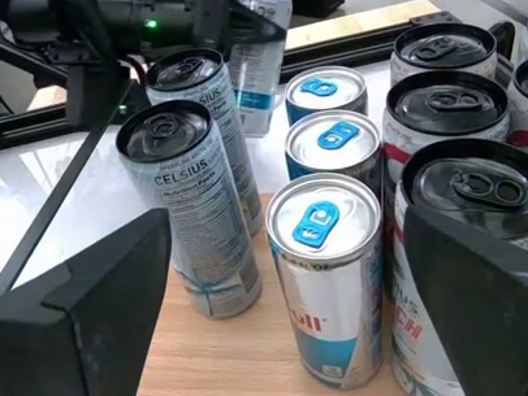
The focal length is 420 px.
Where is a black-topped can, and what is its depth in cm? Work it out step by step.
Pixel: (448, 46)
Edges: (392, 56), (494, 49)
Size in pixels = √((494 − 392)² + (56 − 49)²) = 102 px
Physical size ≈ 5.7 cm
Depth = focal length × physical size ÷ size in pixels = 420 × 5.7 ÷ 102 = 23.5 cm
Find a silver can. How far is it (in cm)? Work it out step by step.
Pixel: (323, 213)
Edges: (281, 283), (380, 280)
Size in pixels = √((380 − 281)² + (283 − 280)²) = 99 px
Physical size ≈ 4.8 cm
Depth = focal length × physical size ÷ size in pixels = 420 × 4.8 ÷ 99 = 20.4 cm
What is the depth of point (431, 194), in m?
0.166
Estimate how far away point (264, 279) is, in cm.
33.0
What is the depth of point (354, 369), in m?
0.245
